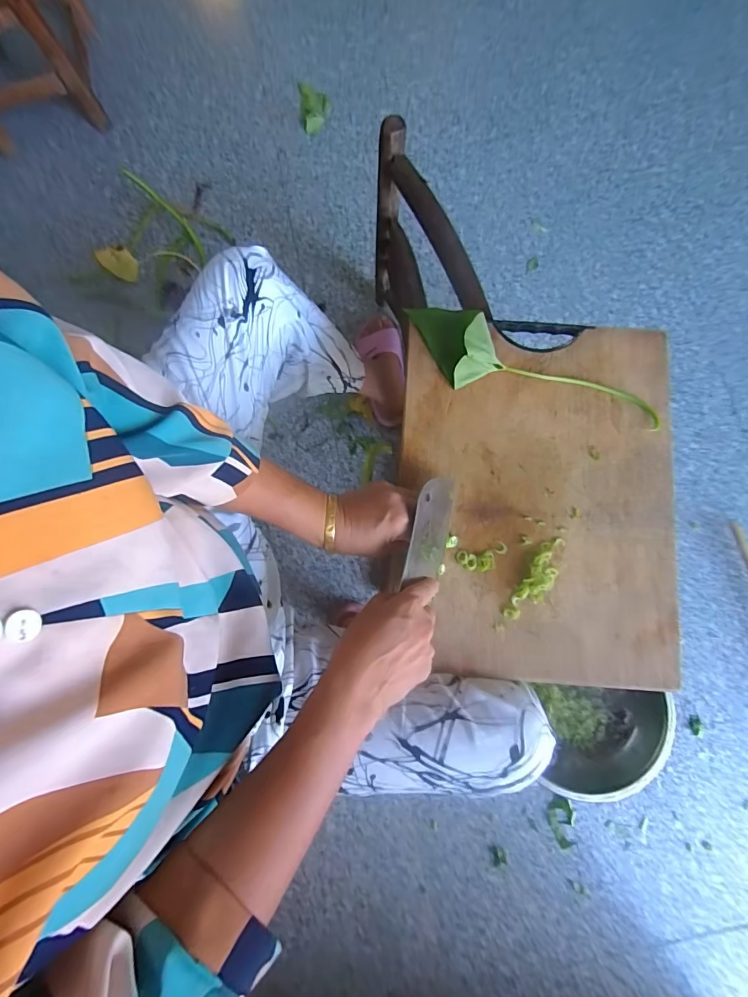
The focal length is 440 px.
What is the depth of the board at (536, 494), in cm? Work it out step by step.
Edge pixels: (587, 329), (587, 686)
True size ≈ 39.1 cm
Size in pixels = 686 − 329 = 357 px
Distance from the camera = focal length × true size ÷ size in pixels = 440 × 39.1 ÷ 357 = 48.2 cm
